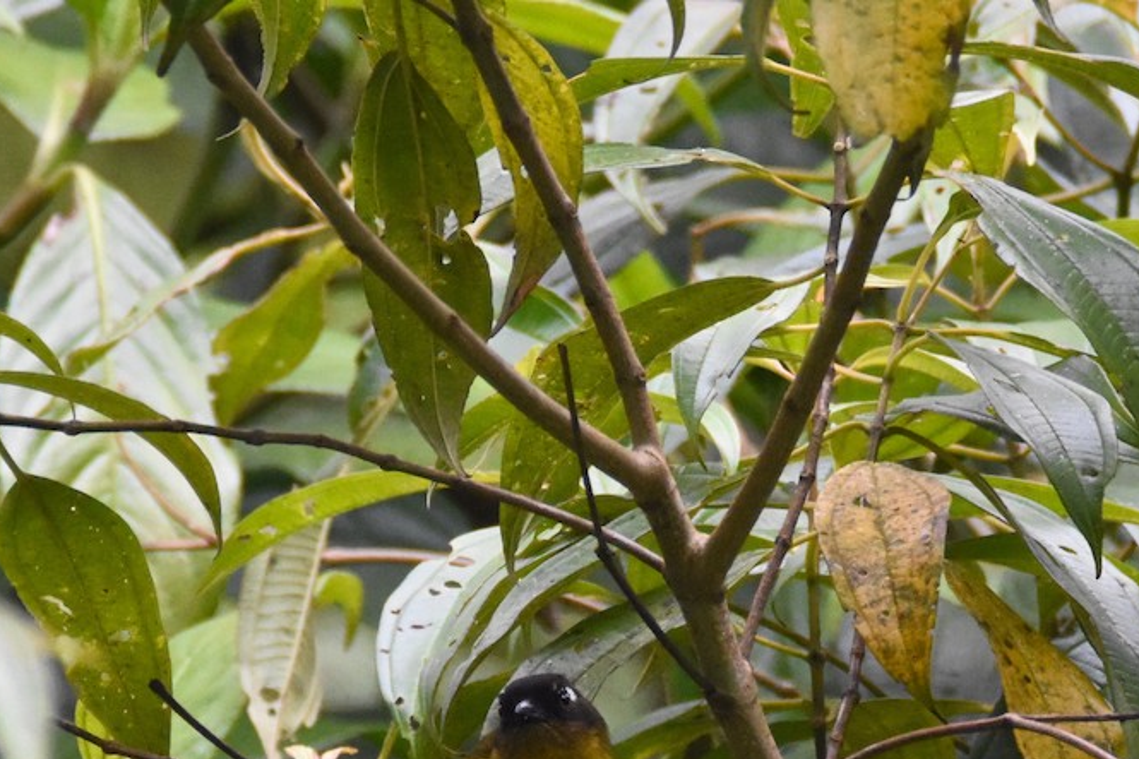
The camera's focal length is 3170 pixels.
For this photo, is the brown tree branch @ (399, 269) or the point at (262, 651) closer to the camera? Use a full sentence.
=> Checking the brown tree branch @ (399, 269) against the point at (262, 651), the one with less depth is the brown tree branch @ (399, 269).
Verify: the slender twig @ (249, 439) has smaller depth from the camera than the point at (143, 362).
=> yes
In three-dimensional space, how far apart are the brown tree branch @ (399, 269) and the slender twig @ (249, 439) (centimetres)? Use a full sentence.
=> Going straight from the brown tree branch @ (399, 269) to the slender twig @ (249, 439) covers 6.1 cm.
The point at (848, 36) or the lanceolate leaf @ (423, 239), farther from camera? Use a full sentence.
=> Of the point at (848, 36) and the lanceolate leaf @ (423, 239), the camera is farther from the lanceolate leaf @ (423, 239).
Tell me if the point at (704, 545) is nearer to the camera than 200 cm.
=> yes
